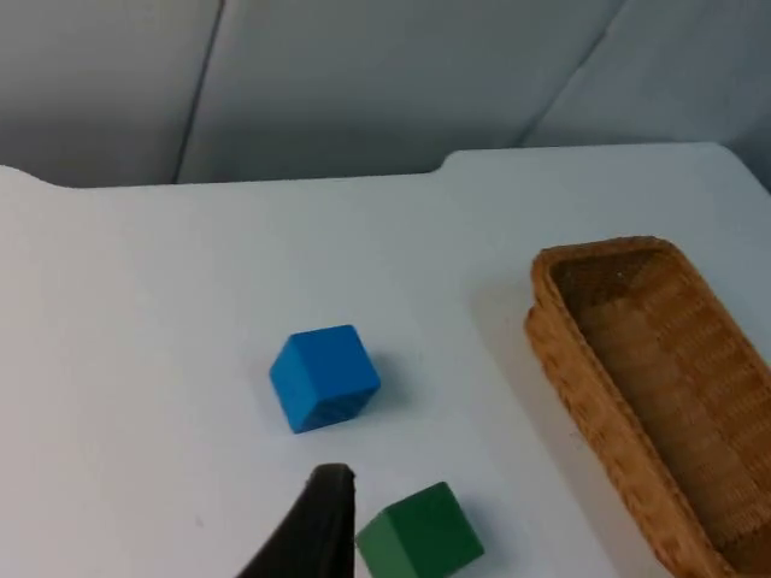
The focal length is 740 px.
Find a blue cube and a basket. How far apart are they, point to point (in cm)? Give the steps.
Blue cube: pixel (325, 378), depth ~ 48.2 cm
Basket: pixel (659, 379), depth ~ 67.0 cm
Difference across the image ~ 28.6 cm
Depth difference = 67.0 - 48.2 = 18.8 cm
Distance = sqrt(difference across the image**2 + depth difference**2) = sqrt(28.6**2 + 18.8**2) = 34.2 cm
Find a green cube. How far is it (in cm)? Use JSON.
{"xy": [422, 536], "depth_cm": 43.8}
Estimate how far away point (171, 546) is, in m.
0.431
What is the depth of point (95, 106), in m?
0.594
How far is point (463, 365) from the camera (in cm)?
60.2
